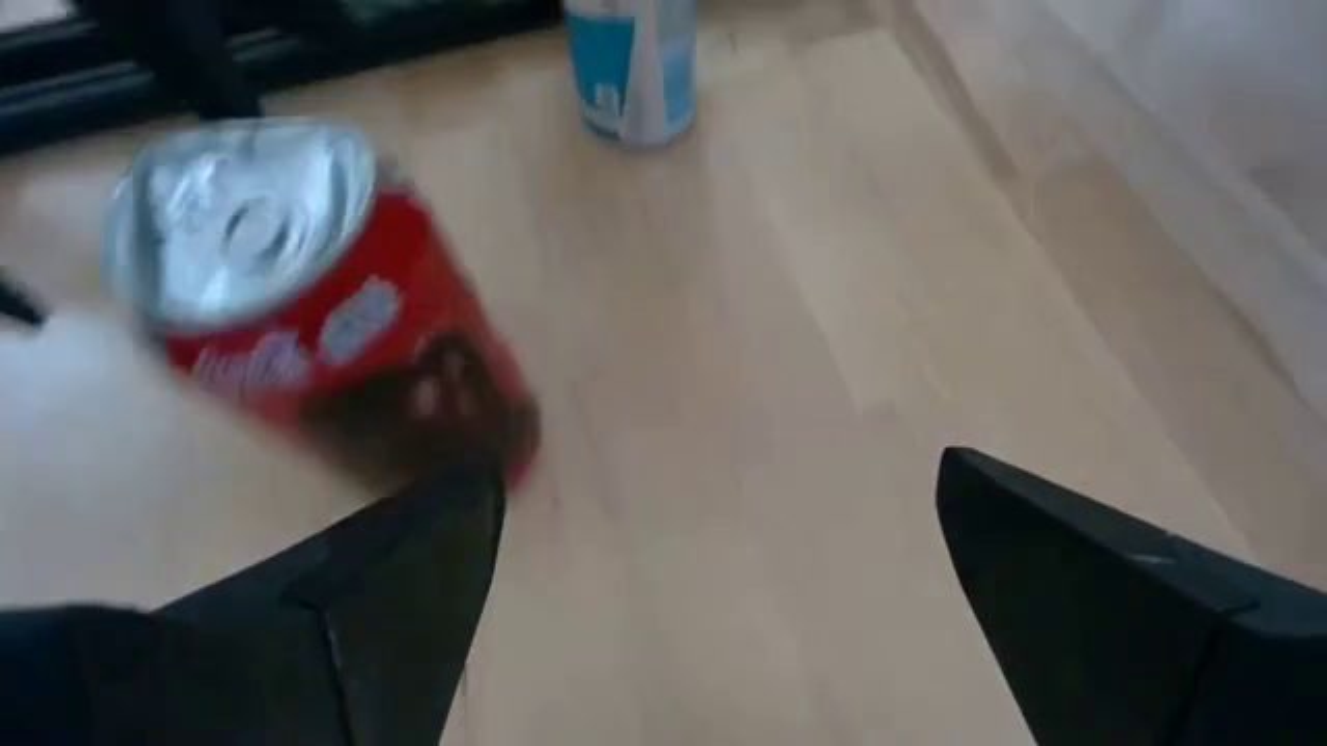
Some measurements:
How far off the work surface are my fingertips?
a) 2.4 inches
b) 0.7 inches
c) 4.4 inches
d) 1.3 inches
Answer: c
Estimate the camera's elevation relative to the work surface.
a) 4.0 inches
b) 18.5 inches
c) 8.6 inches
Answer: c
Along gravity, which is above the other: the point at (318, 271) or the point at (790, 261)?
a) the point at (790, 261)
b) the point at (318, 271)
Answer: b
